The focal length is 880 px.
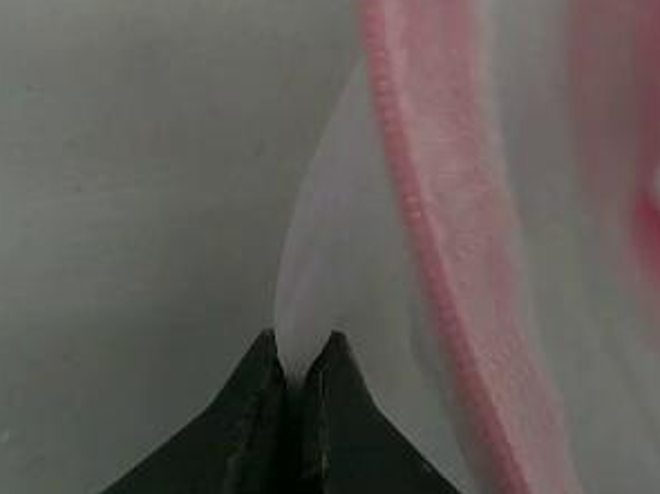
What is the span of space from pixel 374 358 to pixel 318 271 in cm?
2.2

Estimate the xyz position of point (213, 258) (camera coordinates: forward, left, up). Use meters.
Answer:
(0.153, 0.020, -0.002)

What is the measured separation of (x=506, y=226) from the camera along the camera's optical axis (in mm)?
172

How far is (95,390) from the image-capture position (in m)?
0.15

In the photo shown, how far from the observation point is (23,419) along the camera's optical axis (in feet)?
0.49

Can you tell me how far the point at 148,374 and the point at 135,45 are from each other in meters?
0.06

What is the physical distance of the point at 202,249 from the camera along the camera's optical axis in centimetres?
15.2

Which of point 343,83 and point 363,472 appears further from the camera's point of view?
point 343,83

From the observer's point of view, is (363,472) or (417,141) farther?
(417,141)

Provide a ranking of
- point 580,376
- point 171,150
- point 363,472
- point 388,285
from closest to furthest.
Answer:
point 363,472 → point 171,150 → point 388,285 → point 580,376

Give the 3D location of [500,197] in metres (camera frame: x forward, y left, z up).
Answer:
(0.170, -0.033, 0.010)

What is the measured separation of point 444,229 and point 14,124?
0.257 ft

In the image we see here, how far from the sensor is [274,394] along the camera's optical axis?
114mm

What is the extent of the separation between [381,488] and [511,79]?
4.04 inches

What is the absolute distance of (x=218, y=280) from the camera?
0.506ft

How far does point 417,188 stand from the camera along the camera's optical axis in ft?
0.53

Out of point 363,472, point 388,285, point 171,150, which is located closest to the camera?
point 363,472

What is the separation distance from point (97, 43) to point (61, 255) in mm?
35

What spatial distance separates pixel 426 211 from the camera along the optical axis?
6.43 inches

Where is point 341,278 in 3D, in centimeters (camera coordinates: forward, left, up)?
(16.2, -0.2, -0.6)

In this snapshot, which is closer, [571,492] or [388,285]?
[388,285]

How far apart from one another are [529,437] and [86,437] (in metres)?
0.09

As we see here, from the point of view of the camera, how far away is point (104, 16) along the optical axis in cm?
13.6
